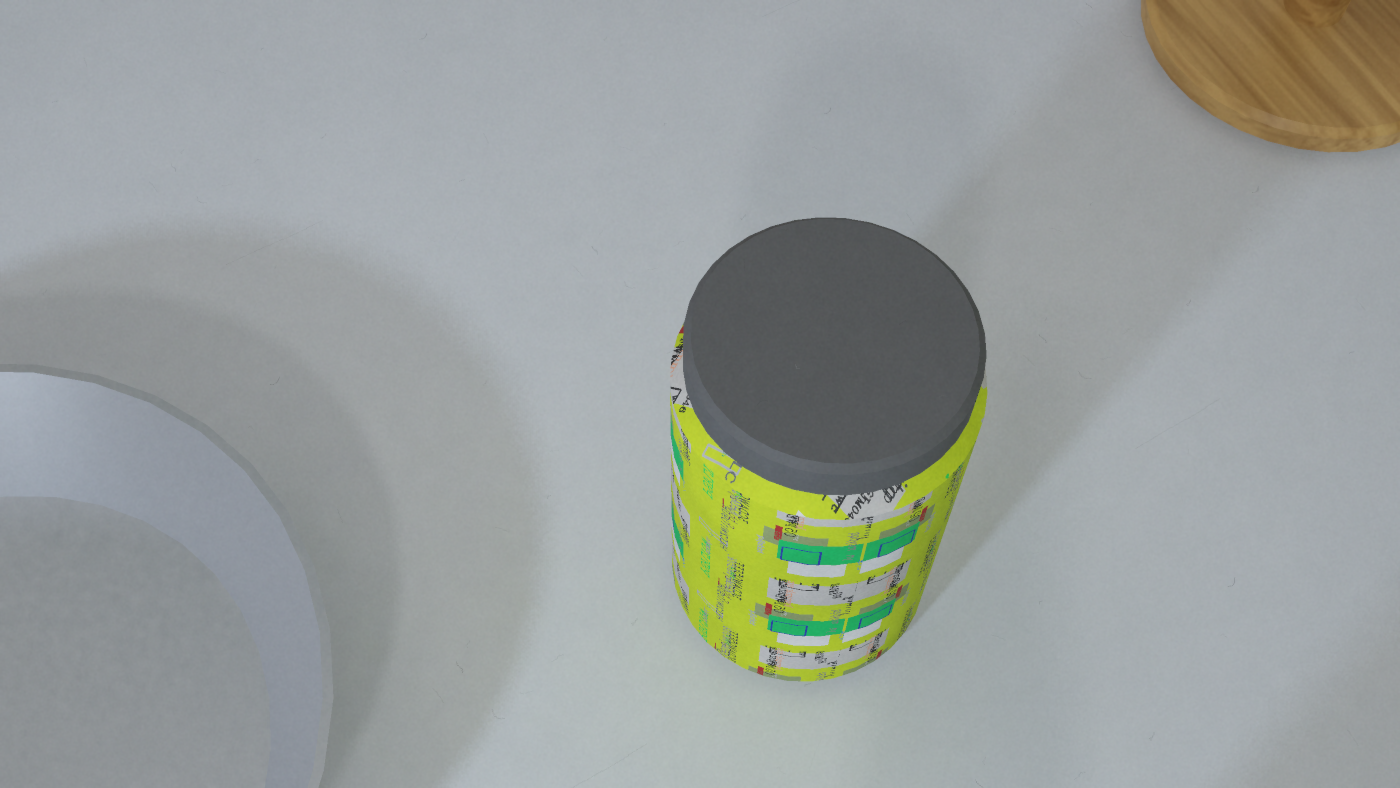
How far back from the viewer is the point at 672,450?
1.390 feet

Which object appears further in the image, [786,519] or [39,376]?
[39,376]

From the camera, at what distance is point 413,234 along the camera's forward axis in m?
0.574

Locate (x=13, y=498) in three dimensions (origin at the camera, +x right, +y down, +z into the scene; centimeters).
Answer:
(-22.9, 3.5, 51.3)

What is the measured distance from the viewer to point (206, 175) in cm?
58.7

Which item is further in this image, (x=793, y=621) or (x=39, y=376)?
(x=39, y=376)

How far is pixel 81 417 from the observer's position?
0.496 m

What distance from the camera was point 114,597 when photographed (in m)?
0.496

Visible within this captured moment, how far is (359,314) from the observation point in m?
0.556

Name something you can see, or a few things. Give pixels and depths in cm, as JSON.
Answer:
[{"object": "jar", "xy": [819, 442], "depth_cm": 36.9}]

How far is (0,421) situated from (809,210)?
29.2cm

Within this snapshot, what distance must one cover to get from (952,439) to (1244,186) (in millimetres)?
273

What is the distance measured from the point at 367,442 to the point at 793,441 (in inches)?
8.33

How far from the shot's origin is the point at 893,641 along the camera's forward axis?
48.4cm

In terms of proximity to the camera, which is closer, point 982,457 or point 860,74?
point 982,457

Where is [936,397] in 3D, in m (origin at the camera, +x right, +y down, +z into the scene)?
(0.058, 0.001, 0.375)

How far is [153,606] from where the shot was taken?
49.5 cm

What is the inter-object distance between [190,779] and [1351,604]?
1.224 feet
